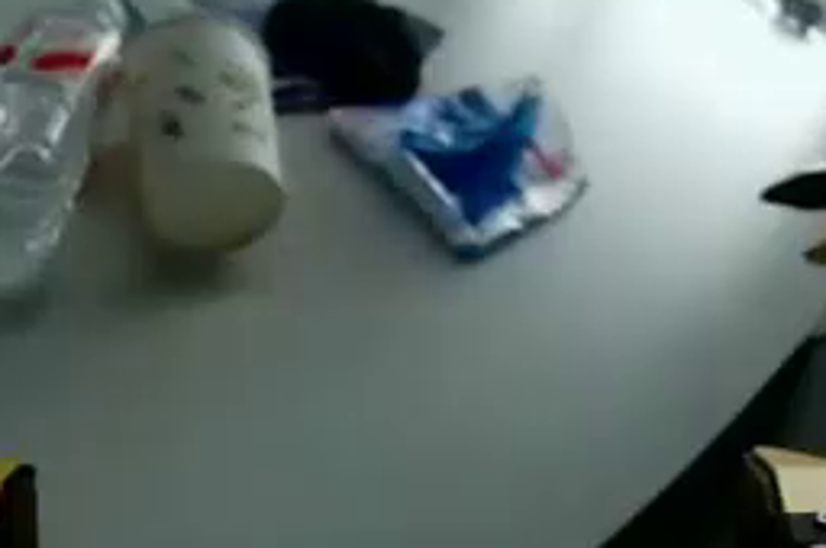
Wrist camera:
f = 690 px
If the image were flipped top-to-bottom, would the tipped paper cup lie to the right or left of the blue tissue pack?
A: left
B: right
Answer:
A
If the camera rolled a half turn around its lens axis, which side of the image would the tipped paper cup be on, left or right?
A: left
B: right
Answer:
B
